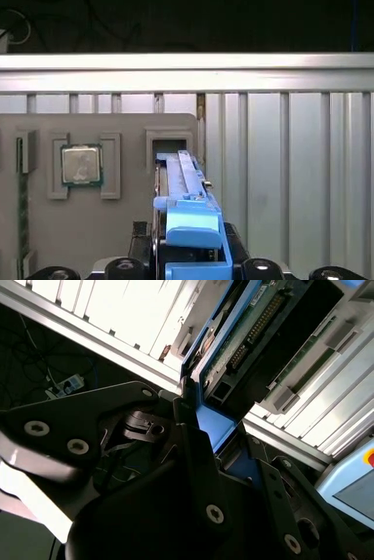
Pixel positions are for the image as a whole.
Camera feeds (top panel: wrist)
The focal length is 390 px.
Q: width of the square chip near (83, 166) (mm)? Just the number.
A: 36
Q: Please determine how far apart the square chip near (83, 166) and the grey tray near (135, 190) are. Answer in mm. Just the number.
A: 53
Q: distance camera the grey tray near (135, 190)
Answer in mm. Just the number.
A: 354
